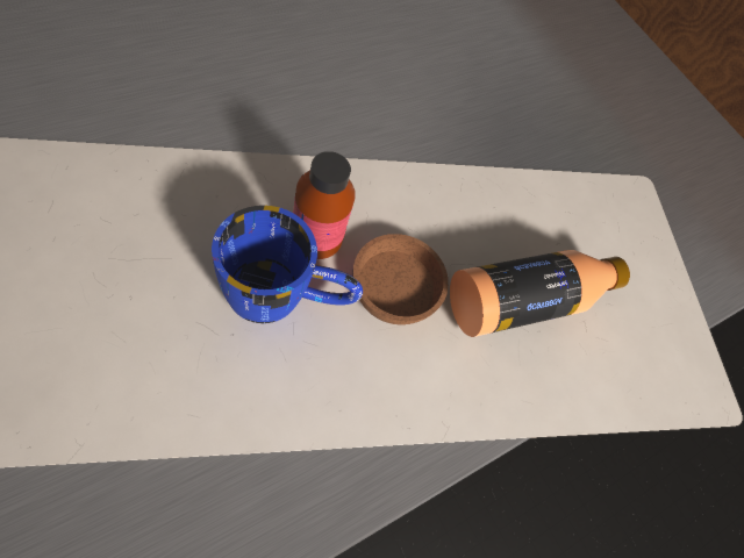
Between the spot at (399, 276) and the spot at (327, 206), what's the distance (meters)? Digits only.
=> 0.106
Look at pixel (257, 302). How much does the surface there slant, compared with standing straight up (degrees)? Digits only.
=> 2
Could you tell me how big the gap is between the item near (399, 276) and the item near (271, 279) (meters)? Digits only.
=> 0.010
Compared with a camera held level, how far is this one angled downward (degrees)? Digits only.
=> 61
